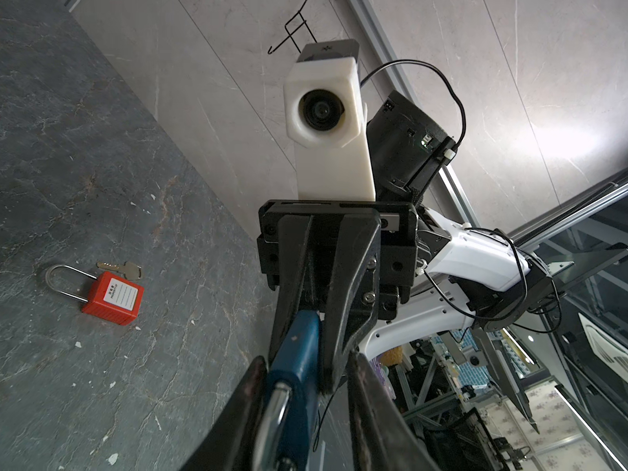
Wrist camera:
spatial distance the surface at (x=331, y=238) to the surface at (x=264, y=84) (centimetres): 55
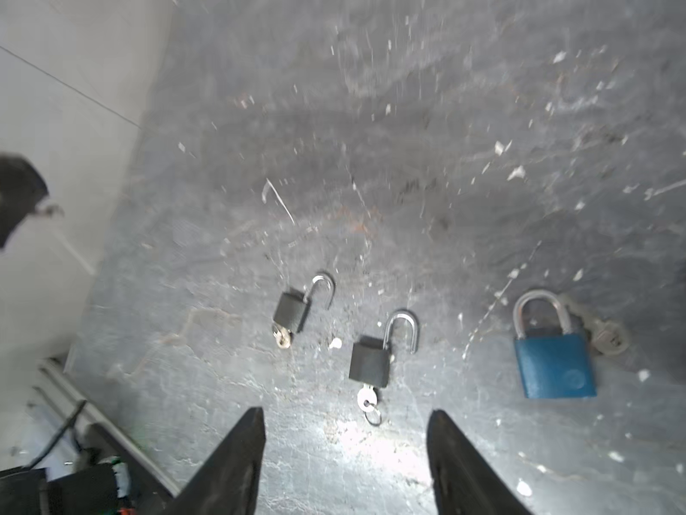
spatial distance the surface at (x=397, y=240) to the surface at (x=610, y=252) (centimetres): 15
